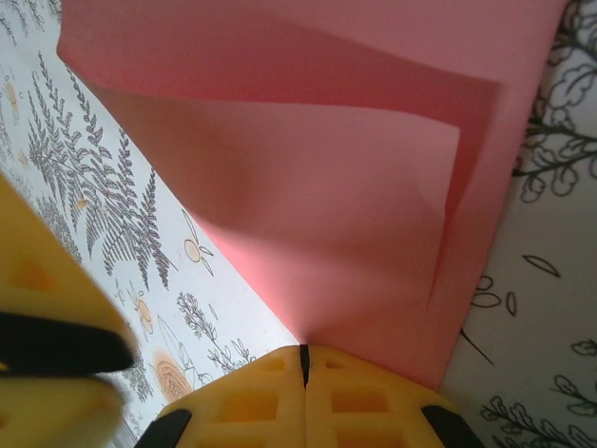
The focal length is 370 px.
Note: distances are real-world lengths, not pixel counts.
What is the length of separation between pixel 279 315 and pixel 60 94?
0.14 m

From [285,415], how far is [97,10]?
118mm

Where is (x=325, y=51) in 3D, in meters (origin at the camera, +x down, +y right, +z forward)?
(-0.029, 0.005, 0.063)

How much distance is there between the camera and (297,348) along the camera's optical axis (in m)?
0.09

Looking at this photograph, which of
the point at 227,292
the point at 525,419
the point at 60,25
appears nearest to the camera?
the point at 525,419

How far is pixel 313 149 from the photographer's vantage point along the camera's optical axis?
0.07 m

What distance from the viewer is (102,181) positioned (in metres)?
0.16

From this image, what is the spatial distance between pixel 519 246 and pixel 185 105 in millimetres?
77

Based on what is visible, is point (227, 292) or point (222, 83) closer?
point (222, 83)

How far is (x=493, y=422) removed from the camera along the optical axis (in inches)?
2.55

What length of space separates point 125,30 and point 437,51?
0.280 ft

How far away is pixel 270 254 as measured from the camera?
0.287 ft

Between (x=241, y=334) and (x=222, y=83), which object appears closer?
(x=222, y=83)

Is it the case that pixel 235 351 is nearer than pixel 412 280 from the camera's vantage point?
No

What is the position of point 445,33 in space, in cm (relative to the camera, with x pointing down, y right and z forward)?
(-2.6, 2.0, 5.0)

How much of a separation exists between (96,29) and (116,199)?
65mm

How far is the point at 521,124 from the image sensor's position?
0.05 metres

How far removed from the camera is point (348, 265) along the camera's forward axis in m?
0.07

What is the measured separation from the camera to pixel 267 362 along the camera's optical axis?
8.0cm

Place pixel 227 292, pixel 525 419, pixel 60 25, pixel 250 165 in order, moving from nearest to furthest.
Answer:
pixel 525 419
pixel 250 165
pixel 227 292
pixel 60 25

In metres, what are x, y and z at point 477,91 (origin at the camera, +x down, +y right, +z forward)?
(-0.018, 0.024, 0.050)

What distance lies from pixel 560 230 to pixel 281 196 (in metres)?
0.05

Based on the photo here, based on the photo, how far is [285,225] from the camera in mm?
81
